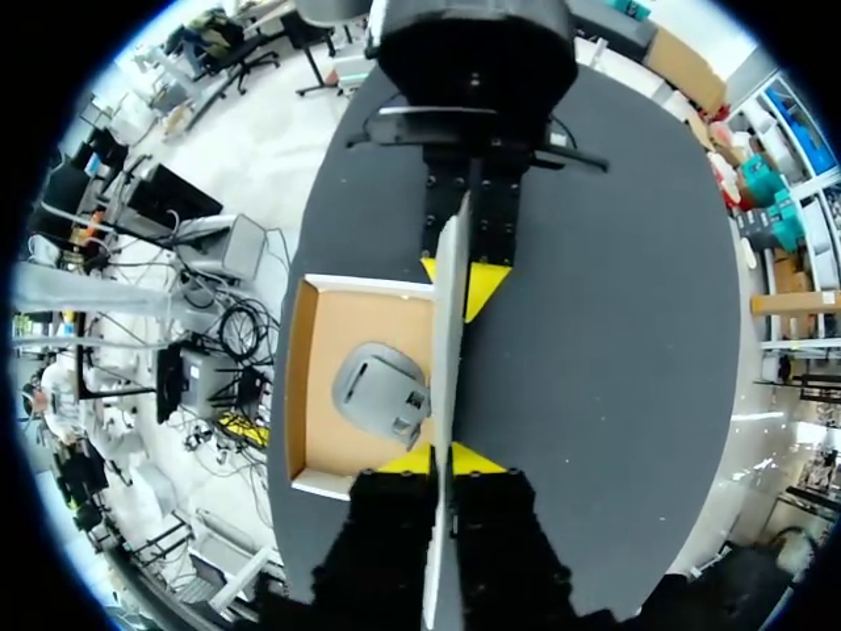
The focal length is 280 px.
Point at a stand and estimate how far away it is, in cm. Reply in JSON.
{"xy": [376, 389], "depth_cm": 23.9}
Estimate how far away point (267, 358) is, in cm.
91.9
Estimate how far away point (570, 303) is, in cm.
26.3
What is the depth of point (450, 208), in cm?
12.9
